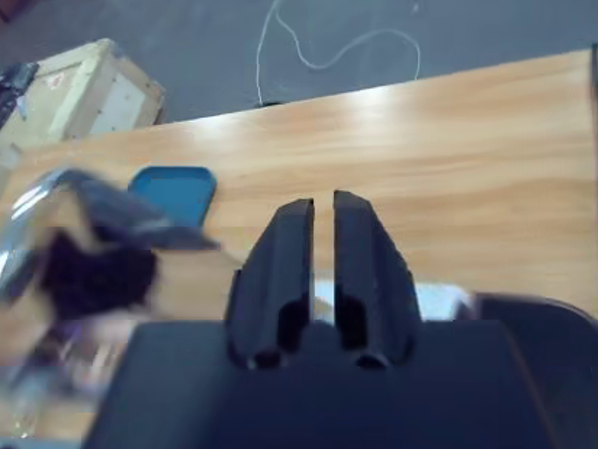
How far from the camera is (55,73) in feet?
4.76

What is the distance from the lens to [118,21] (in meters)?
2.87

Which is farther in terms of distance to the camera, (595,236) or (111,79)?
(111,79)

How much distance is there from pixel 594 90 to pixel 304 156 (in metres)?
0.33

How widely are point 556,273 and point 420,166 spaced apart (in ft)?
0.58

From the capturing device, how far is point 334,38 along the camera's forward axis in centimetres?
179.5

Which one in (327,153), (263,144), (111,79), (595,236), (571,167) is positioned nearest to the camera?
(595,236)

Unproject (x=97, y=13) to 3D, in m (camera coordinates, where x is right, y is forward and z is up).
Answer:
(-1.397, 3.076, 1.468)

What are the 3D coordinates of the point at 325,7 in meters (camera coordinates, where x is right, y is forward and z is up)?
(0.120, 1.908, 0.961)

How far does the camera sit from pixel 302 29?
1.92 meters

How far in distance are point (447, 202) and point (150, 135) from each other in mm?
521

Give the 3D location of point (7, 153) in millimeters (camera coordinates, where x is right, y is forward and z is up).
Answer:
(-746, 1148, 183)

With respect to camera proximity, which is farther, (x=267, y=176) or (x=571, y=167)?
(x=267, y=176)

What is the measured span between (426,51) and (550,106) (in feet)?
4.04

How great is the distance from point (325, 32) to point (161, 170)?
1416mm

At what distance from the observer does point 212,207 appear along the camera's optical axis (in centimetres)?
59.9

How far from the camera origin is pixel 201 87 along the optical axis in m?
2.10

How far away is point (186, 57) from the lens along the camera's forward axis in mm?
2287

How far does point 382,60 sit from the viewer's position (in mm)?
1615

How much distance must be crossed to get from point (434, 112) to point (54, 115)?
1.23 meters

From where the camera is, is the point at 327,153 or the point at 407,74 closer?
the point at 327,153

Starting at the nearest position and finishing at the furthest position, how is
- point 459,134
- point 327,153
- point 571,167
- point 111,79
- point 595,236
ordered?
point 595,236 < point 571,167 < point 459,134 < point 327,153 < point 111,79

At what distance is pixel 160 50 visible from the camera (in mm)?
2442
